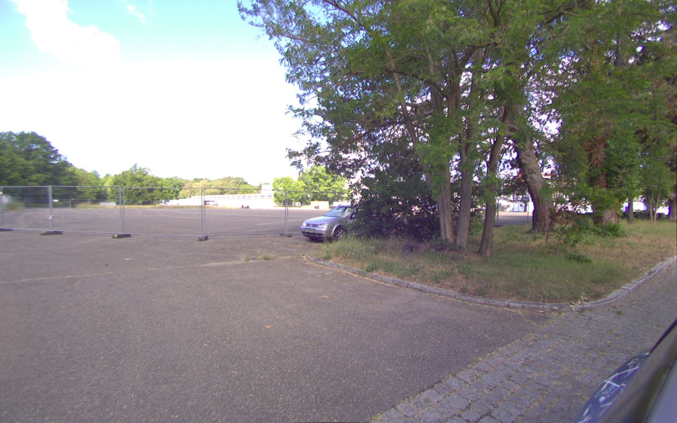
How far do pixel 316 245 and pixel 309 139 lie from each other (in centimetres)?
361

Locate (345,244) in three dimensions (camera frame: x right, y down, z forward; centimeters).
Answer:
(29, 94, 926)

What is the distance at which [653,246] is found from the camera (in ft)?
36.7

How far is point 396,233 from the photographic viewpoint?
10.9 metres

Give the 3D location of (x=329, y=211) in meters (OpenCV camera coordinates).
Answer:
(-0.17, 0.15, 14.67)

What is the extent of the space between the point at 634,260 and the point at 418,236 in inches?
221

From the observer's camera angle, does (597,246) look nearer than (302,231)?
Yes

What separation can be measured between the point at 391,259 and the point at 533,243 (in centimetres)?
696

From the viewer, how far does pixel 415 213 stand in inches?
399

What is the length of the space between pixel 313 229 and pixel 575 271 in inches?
319

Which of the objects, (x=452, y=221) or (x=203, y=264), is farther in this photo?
(x=452, y=221)

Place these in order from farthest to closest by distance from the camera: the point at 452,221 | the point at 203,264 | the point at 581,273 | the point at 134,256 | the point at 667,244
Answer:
the point at 667,244, the point at 452,221, the point at 134,256, the point at 203,264, the point at 581,273

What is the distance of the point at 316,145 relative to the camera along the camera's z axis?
10814 mm

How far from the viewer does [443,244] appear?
895cm

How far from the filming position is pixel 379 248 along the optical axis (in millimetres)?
9322

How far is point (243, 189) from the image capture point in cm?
1443

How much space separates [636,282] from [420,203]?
5.18 meters

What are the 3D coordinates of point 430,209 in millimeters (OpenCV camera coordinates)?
(3041, 59, 11030)

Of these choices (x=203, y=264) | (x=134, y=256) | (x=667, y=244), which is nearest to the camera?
(x=203, y=264)

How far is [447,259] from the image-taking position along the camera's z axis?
25.7ft

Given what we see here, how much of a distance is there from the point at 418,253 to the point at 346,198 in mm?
3277

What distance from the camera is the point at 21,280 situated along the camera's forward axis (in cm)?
639

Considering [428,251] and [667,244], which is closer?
[428,251]
